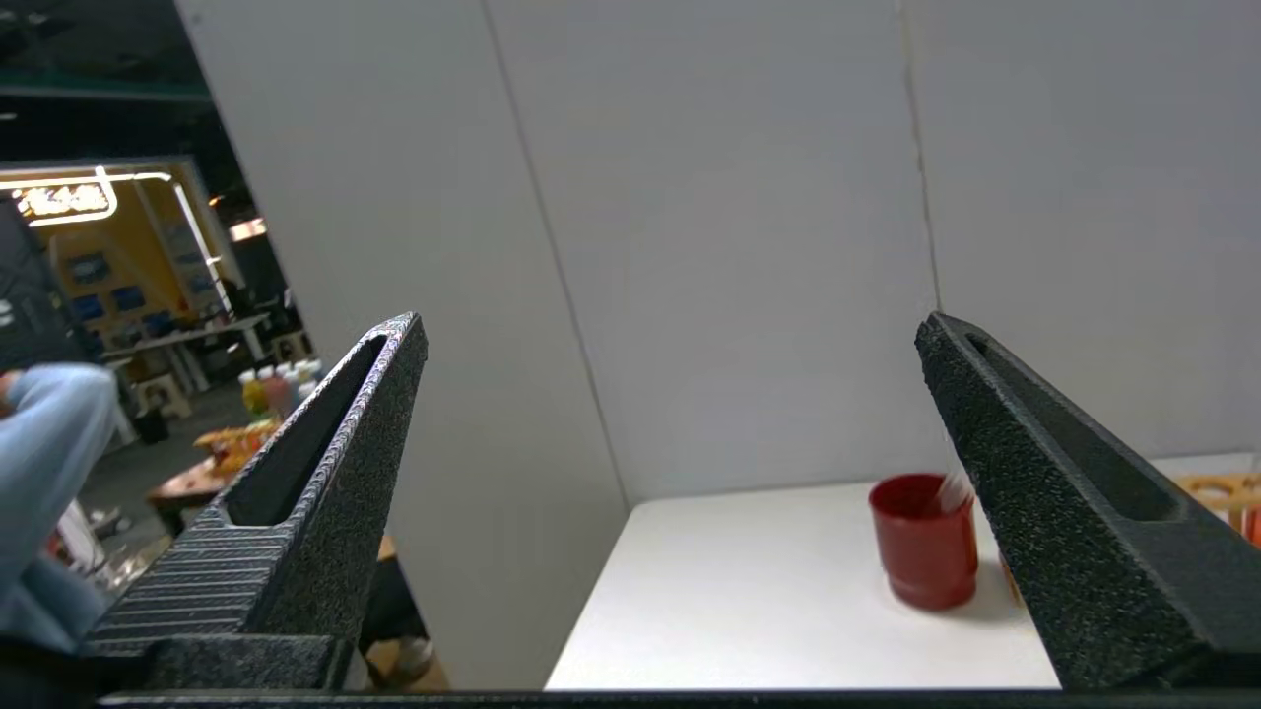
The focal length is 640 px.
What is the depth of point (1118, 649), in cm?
6.9
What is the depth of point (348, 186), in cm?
80.3
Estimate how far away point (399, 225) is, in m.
0.801
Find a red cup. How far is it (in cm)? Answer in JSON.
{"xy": [926, 538], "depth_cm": 50.1}
